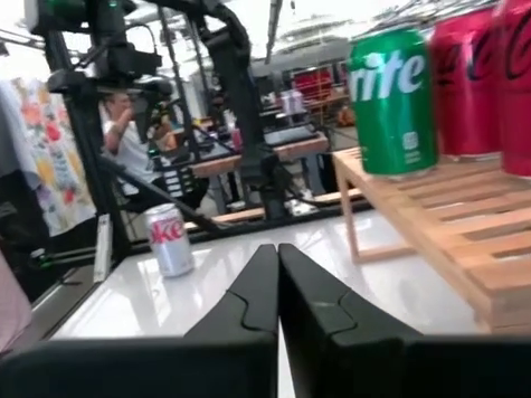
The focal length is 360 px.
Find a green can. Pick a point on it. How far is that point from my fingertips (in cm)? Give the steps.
Where the fingertips would meet: at (280, 262), depth ≈ 10.9 cm
Green can: at (388, 63), depth ≈ 28.0 cm
Forward = object depth − fingertip depth = 28.0 − 10.9 = 17.1 cm
Right of the fingertips ≈ 10.1 cm
Down from the fingertips ≈ -12.6 cm
Distance = √(forward² + right² + down²) = √(17.1² + 10.1² + (-12.6)²) = 23.5 cm
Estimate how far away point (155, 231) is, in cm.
63.5
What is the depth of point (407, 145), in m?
0.299
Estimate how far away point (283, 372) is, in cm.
36.9
